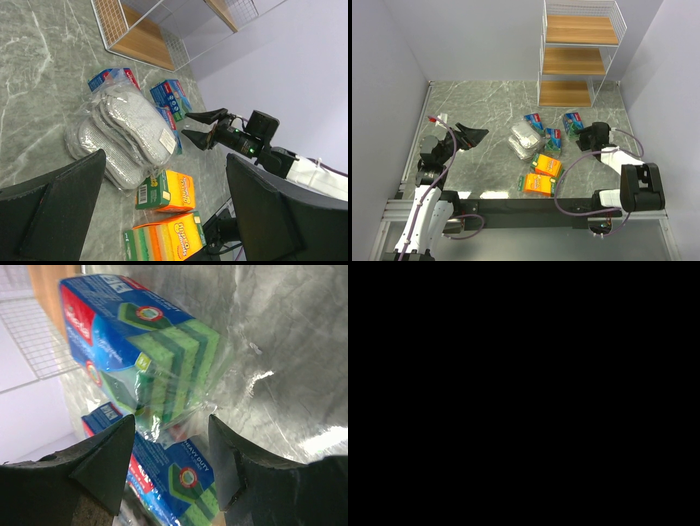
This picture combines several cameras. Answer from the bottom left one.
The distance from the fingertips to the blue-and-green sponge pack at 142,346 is 5.5 centimetres.
